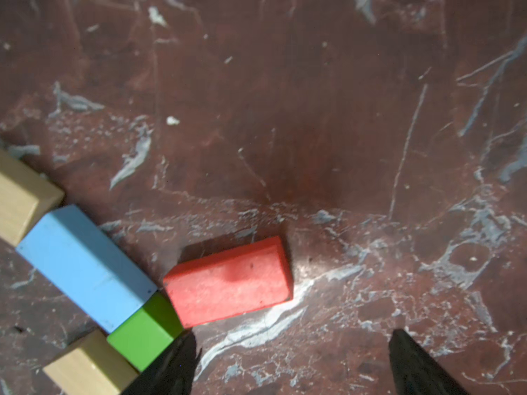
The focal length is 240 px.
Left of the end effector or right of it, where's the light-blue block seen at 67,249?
left
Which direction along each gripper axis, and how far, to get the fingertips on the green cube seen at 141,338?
left: 8.2 centimeters, then down: 2.8 centimeters, then forward: 2.1 centimeters
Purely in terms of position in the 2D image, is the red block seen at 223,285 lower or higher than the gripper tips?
higher
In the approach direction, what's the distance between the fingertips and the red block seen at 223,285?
2.7 centimeters
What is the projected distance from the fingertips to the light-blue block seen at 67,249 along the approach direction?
3.1 centimeters
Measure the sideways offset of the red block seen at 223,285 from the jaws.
left: 3.5 centimeters
